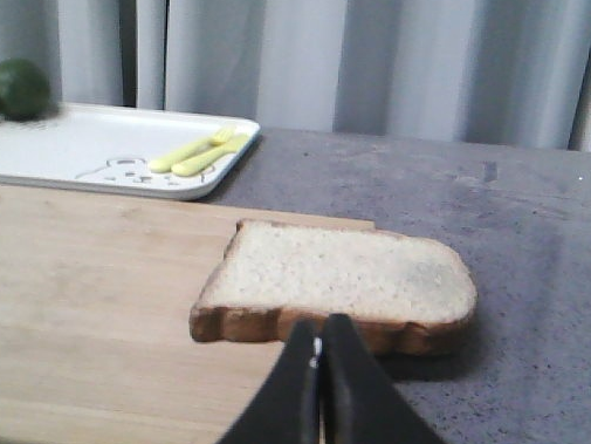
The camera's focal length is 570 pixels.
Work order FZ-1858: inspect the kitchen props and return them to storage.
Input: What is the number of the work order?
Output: The work order number is FZ-1858.
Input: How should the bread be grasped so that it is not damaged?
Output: Gently, without squeezing it
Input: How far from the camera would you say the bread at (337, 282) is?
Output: I'd say 30.2 cm.
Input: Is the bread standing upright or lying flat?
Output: Lying flat
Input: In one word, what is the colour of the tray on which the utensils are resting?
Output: White
